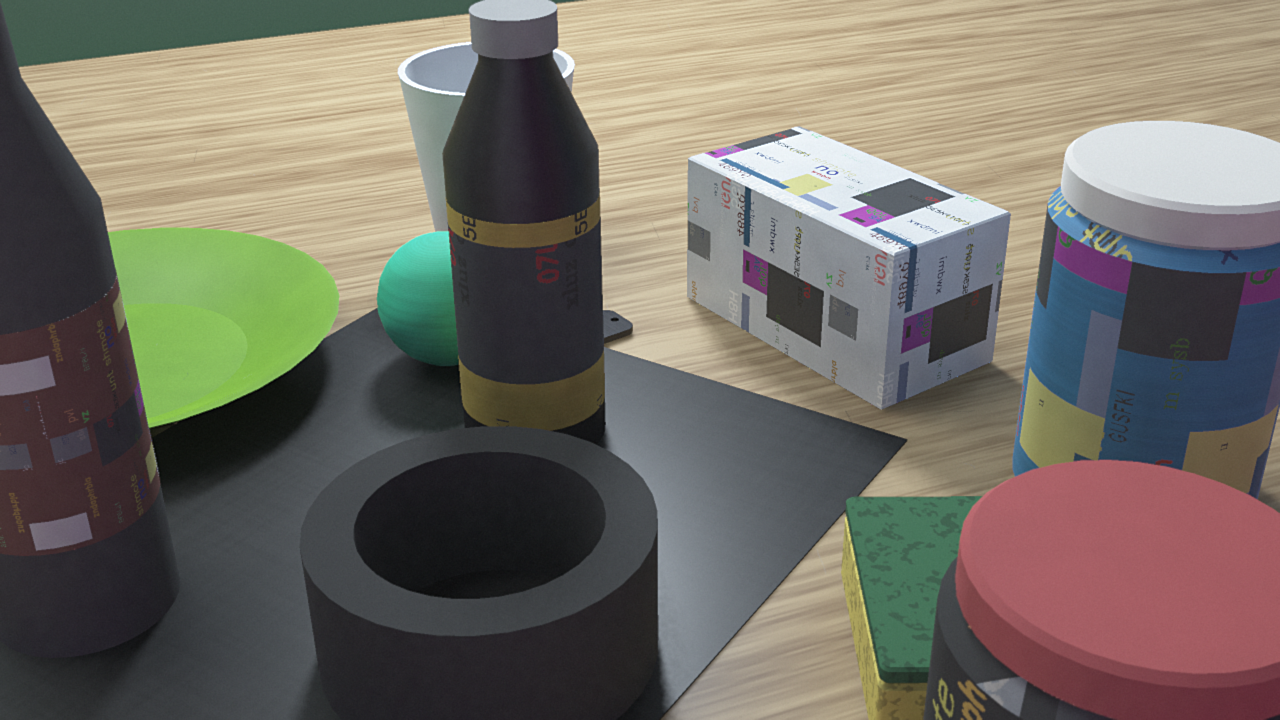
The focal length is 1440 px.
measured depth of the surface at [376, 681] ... 16.0 inches
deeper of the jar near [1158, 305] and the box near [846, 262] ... The box
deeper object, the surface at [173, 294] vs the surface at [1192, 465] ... The surface at [173, 294]
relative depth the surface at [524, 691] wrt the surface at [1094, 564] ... 3.2 inches
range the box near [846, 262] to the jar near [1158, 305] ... 5.8 inches
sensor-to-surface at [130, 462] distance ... 17.5 inches
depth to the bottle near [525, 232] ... 19.7 inches
